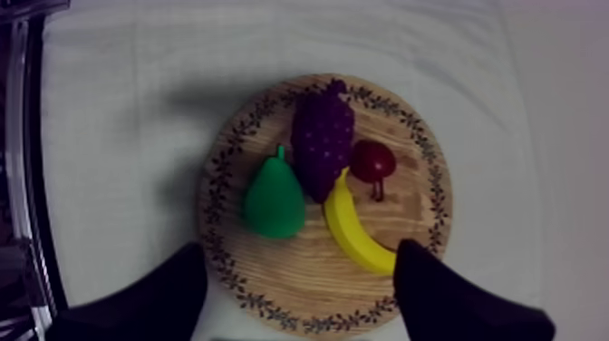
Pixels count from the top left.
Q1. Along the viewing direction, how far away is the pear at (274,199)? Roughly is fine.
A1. 33 centimetres

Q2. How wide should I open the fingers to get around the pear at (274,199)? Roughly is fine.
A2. 6 centimetres

